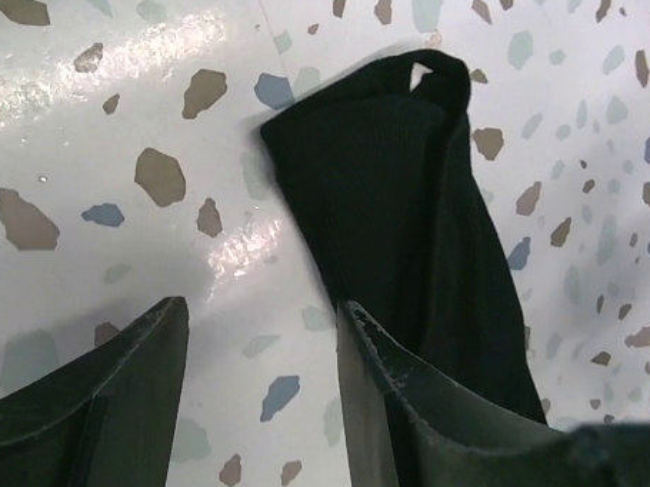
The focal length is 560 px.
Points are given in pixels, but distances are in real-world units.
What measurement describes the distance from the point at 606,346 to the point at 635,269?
4.8cm

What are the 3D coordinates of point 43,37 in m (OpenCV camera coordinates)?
(-0.078, -0.057, 0.147)

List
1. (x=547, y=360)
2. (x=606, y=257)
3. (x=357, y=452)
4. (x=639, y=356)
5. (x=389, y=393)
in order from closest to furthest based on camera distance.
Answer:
(x=389, y=393) < (x=357, y=452) < (x=547, y=360) < (x=606, y=257) < (x=639, y=356)

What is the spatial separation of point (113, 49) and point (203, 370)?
0.105 meters

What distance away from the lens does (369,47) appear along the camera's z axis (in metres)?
0.207

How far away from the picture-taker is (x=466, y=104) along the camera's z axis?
22.6cm

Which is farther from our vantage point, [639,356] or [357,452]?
[639,356]

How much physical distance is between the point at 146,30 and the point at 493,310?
0.175 metres

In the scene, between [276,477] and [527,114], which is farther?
[527,114]

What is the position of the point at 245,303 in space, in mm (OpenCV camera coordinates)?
(-27, 20, 190)

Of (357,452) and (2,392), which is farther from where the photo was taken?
(2,392)

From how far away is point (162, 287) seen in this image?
0.568 feet

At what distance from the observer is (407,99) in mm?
210

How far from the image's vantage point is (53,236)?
15.4 centimetres

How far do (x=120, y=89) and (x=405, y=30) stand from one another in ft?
0.374

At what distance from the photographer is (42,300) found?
0.505ft

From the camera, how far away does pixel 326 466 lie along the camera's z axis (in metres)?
0.217

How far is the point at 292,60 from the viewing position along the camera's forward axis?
19.0 centimetres

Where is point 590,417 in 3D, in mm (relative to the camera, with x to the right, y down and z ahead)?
(144, 95, 314)

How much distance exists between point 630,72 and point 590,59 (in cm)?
3.7

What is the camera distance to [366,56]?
0.680 feet

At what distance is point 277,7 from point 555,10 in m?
0.151

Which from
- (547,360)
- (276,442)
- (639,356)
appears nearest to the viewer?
(276,442)
